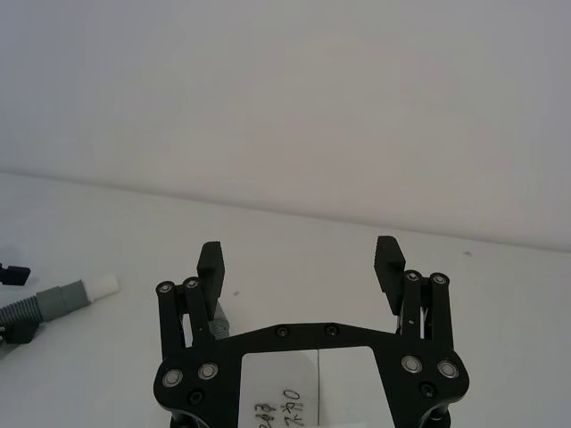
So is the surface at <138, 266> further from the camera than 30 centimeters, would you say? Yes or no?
yes
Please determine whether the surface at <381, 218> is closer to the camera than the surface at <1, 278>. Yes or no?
no
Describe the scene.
A black two-fingered gripper is open over a plain white surface, with a pale wall behind it. At the left is a ribbed grey hose-like object with a white tip, next to some black parts. A pale piece with dark handwriting on it shows through the gripper's frame at the bottom.
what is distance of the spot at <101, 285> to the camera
33.5 centimeters
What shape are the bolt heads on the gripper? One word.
Round
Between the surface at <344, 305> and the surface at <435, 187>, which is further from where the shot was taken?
the surface at <435, 187>
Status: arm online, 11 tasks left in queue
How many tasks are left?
11 tasks
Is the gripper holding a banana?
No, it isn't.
